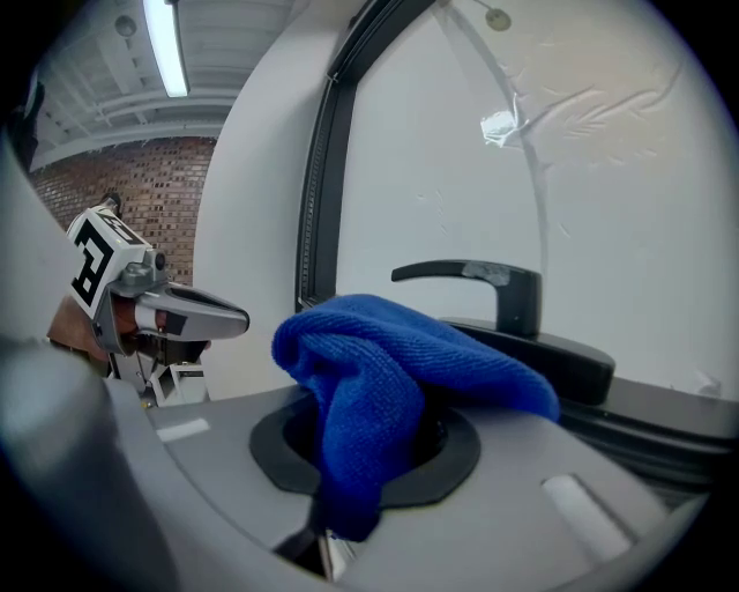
**Question:** which is nearer, the surface at column 297, row 353 or the surface at column 281, row 235
**Answer:** surface at column 297, row 353

**Question:** Find which of the surface at column 281, row 391 and the surface at column 261, row 369 lies farther from the camera.
**Answer:** surface at column 261, row 369

**Question:** Estimate how far from the lens the surface at column 346, row 207 is. Use inches.
**Answer:** 15.6

**Question:** how far is the surface at column 261, row 369 from the surface at column 281, row 235 in real life
Use inches.
**Answer:** 15.5

